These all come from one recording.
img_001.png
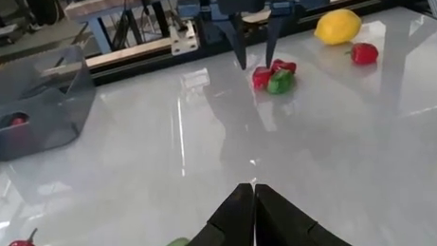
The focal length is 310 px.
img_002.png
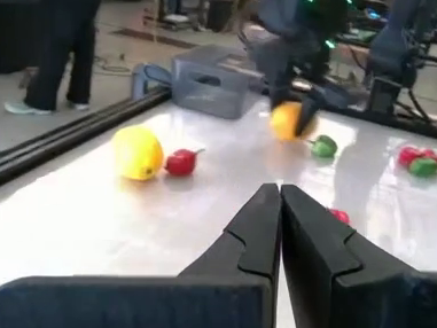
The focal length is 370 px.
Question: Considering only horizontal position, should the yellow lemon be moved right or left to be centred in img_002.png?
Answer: right

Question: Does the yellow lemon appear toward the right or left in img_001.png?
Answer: right

